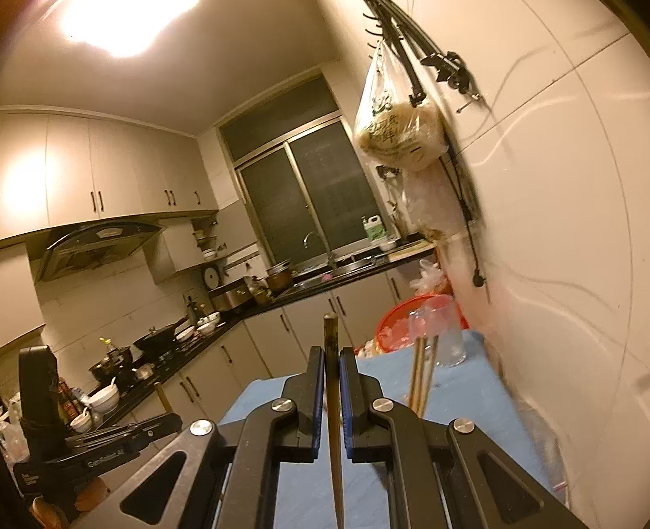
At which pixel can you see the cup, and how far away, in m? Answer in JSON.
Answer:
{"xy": [445, 332], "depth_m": 0.509}

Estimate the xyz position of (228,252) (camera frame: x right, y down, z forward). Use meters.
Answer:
(-0.923, -0.120, 2.390)

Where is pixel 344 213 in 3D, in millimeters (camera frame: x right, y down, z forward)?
(168, -439, 2237)

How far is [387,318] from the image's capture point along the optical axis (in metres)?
1.036

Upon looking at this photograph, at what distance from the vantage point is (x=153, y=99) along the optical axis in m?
1.374

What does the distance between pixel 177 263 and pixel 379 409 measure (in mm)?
1999

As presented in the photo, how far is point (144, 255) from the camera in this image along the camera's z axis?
68.26 inches

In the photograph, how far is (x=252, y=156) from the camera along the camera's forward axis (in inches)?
89.61

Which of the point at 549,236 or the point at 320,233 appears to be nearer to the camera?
the point at 549,236

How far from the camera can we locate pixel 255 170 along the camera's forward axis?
2307mm

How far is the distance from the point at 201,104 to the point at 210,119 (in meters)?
0.329

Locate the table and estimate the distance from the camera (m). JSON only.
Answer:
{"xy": [460, 393], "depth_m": 0.414}

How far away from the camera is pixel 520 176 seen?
0.311 metres

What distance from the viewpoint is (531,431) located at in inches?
14.09

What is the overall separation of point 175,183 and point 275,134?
1.003 metres

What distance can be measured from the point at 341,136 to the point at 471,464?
2.378 metres

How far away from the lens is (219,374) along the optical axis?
56.04 inches

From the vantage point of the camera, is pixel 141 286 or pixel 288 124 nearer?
pixel 141 286

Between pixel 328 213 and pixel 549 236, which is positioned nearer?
pixel 549 236
